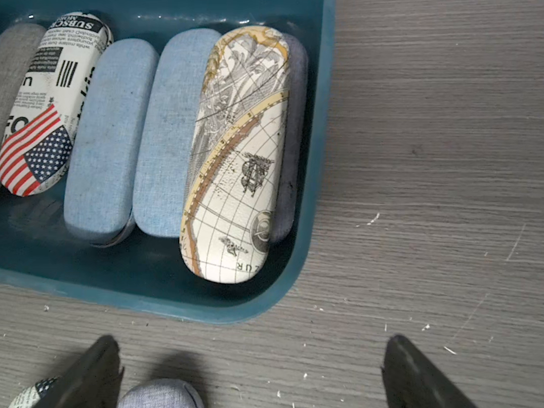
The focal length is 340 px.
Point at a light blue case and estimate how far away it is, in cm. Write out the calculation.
Location: (98, 203)
Edge pixels: (93, 244), (124, 39)
Span in pixels = √((124 − 93)² + (244 − 39)²) = 207 px
Actual span ≈ 15.6 cm
Depth = focal length × actual span ÷ span in pixels = 340 × 15.6 ÷ 207 = 25.6 cm
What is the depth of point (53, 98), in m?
0.28
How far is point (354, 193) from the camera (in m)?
0.26
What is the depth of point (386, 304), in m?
0.23
